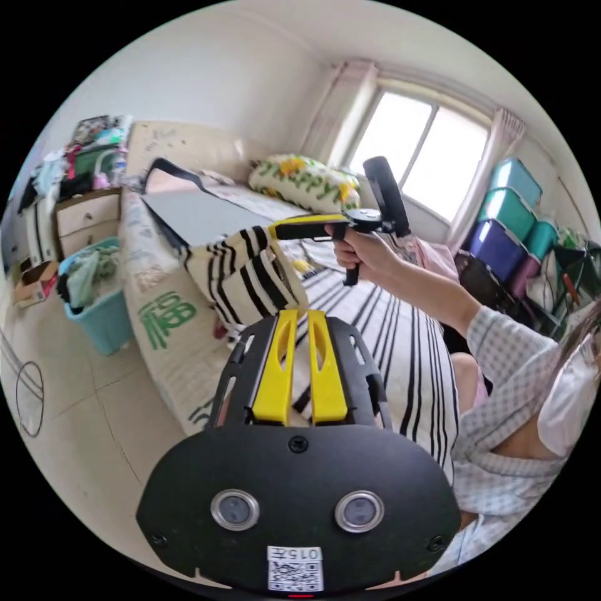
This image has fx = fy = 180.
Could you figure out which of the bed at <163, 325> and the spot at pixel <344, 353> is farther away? bed at <163, 325>
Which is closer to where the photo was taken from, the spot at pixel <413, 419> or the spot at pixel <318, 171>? spot at pixel <413, 419>
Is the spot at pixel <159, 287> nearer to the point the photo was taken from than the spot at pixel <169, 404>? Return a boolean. False
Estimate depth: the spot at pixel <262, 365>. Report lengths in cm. 7.9
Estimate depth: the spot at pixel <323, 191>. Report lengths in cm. 134.1
